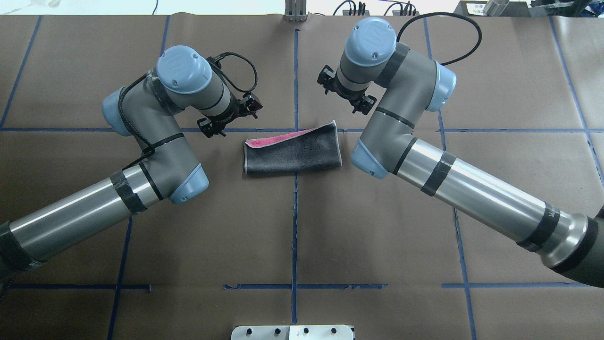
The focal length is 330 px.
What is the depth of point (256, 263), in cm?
77.1
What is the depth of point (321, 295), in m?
0.74
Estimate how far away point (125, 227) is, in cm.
79.9
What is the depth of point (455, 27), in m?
1.03
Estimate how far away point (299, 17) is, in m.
1.01
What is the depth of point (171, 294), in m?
0.75
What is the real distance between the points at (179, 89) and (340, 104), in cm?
50.0
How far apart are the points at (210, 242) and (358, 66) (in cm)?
52.2
